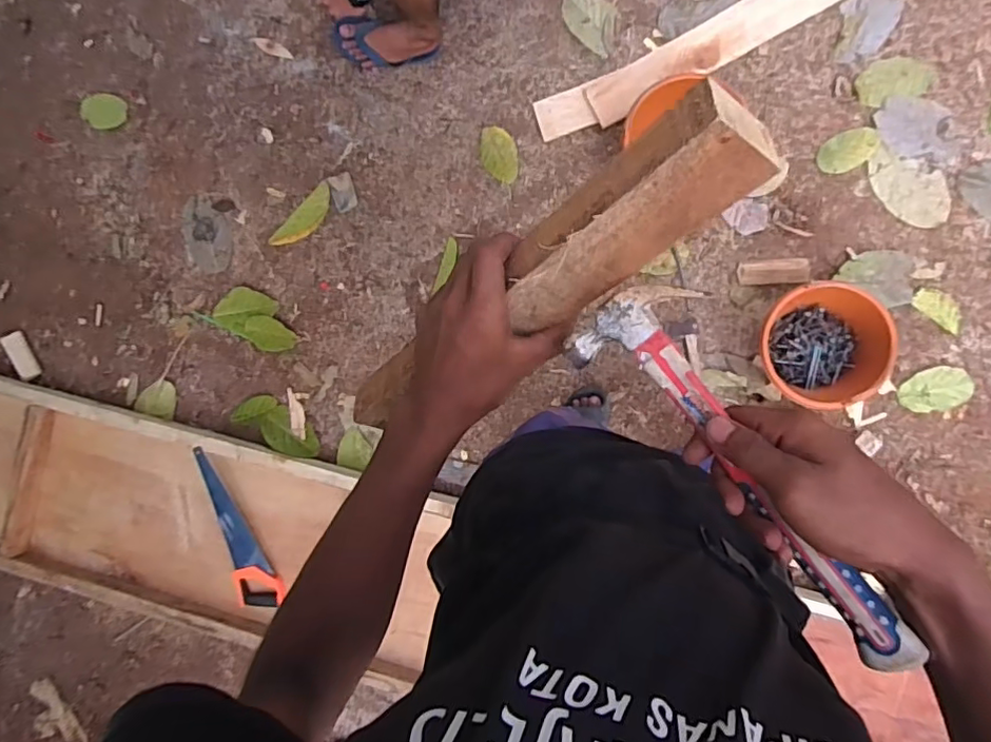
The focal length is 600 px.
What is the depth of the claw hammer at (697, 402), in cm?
36.5
